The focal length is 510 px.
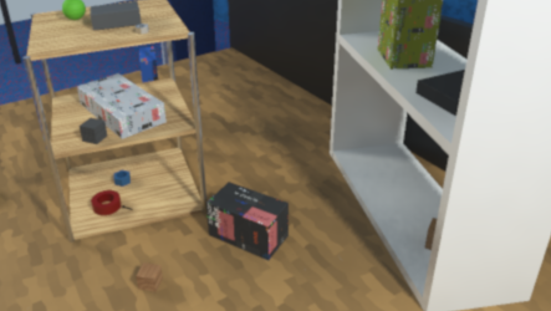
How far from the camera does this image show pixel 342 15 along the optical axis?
954mm

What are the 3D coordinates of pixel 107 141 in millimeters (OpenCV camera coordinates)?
(-280, -23, 832)

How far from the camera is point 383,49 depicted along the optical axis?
2.843 ft

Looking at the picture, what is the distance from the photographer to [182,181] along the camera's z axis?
103.2 cm

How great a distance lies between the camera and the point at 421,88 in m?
0.749

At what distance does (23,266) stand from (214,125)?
1.823 feet

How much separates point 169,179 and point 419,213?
1.554 feet

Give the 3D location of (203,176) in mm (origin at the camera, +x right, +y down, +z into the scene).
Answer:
(-129, 36, 913)

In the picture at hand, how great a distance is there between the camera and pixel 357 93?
3.448 feet

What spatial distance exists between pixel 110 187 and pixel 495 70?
728 millimetres

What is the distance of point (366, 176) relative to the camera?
1038mm

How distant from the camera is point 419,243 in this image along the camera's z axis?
882mm

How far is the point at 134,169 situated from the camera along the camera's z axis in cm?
106.4

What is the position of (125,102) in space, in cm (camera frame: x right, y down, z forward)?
(-26.1, -9.1, 86.5)

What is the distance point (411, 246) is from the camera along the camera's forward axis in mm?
874
